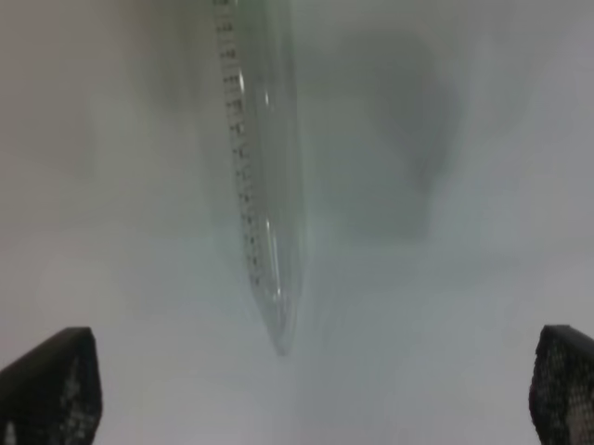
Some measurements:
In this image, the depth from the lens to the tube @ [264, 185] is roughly 0.166 m.
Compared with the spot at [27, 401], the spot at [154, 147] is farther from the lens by 0.073 m.
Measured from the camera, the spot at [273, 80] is 0.159 m away.
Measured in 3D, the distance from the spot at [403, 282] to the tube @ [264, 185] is 0.052 m.
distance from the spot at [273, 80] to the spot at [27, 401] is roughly 0.104 m
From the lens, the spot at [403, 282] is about 0.172 m away.
